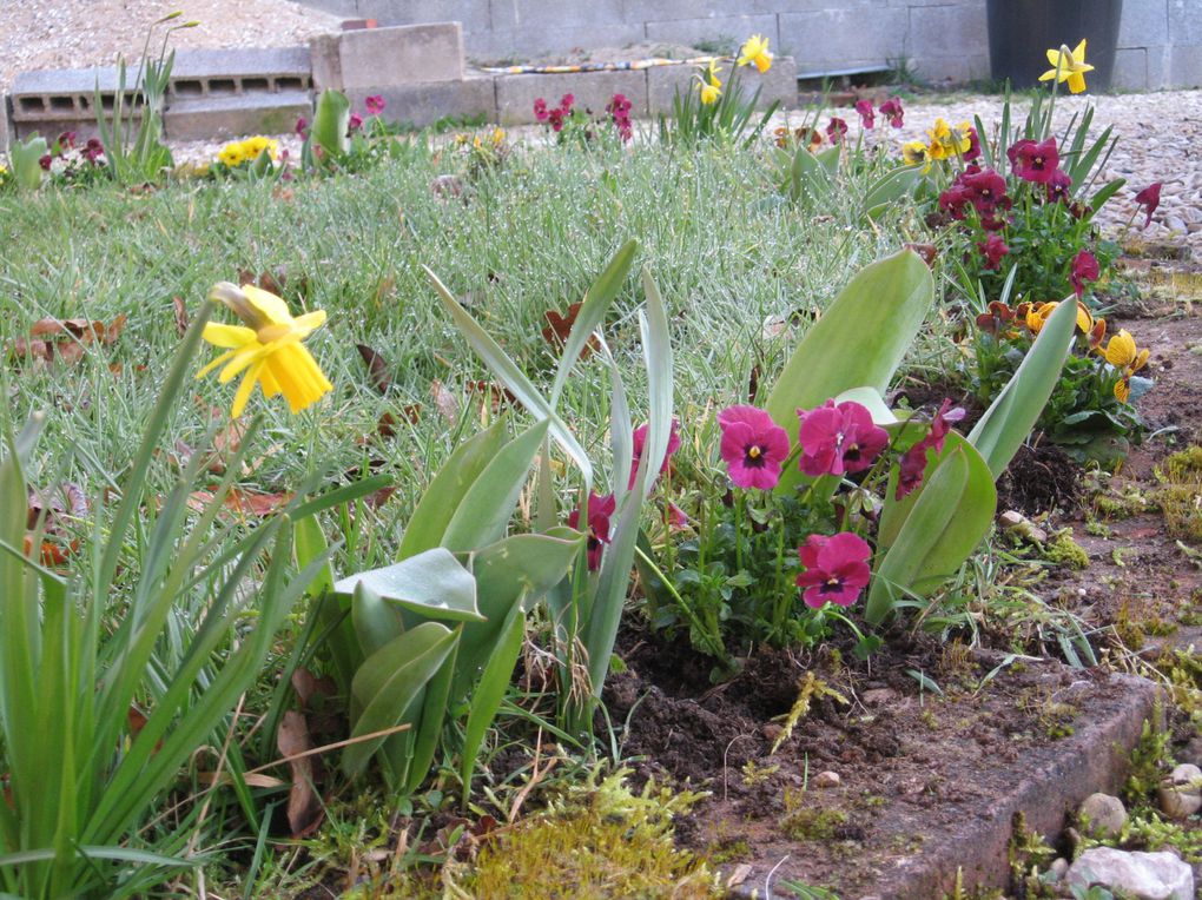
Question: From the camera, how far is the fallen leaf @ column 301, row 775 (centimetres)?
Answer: about 91.5 cm

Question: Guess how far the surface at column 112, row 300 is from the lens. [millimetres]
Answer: about 1369 mm

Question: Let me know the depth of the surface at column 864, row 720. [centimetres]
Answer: about 98.1 cm

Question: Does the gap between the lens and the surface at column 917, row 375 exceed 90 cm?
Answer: yes

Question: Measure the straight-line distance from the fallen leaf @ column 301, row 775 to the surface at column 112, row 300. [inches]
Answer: about 22.7 in

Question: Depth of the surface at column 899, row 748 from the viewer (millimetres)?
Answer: about 966 mm

